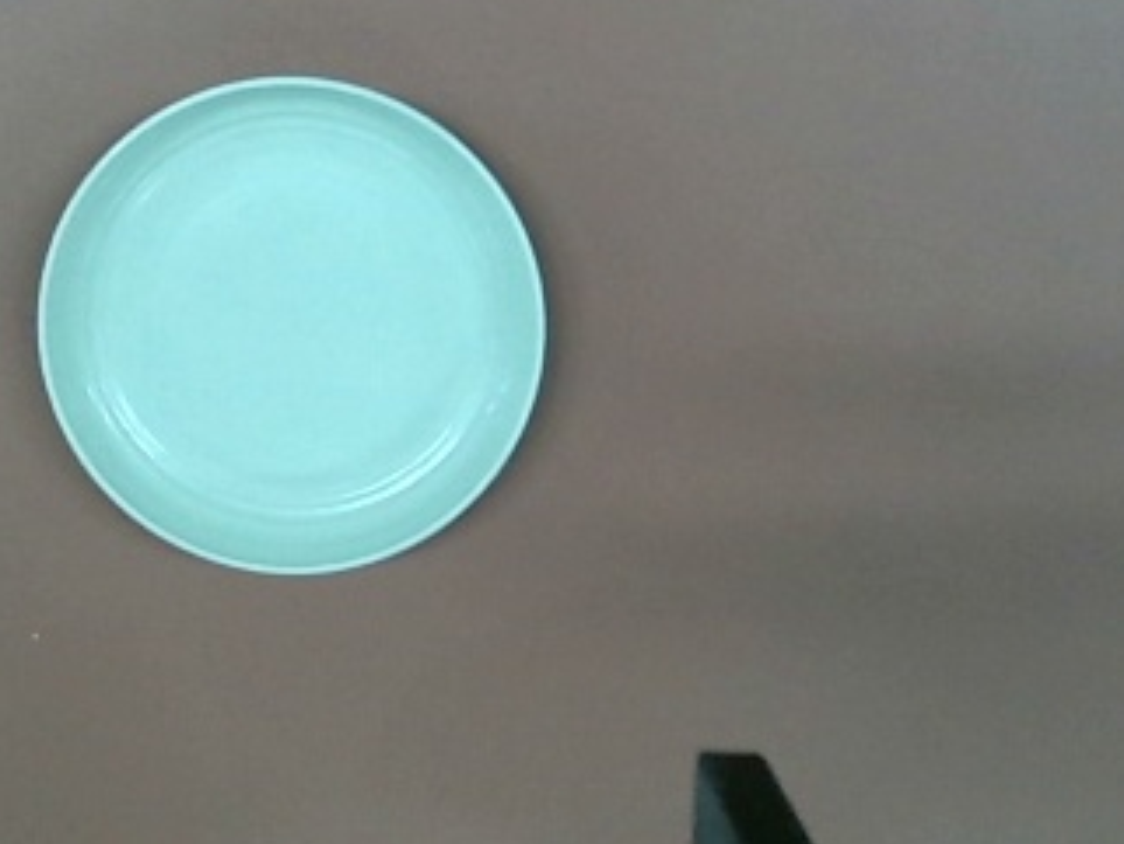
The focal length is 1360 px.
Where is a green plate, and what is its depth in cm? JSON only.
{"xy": [295, 323], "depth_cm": 55.1}
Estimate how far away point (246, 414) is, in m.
0.557
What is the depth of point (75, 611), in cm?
58.0
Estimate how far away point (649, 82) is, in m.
0.538
